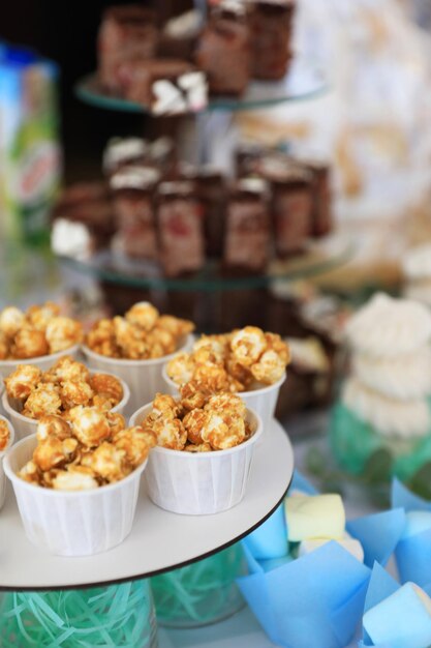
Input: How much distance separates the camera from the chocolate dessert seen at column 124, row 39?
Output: 38.1 in.
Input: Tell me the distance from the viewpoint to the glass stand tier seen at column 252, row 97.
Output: 37.4 in.
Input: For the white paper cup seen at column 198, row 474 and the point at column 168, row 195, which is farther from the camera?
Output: The point at column 168, row 195.
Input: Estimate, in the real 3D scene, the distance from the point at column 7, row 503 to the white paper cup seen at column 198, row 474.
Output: 4.1 in.
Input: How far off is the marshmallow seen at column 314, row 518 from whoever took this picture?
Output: 29.0 in.
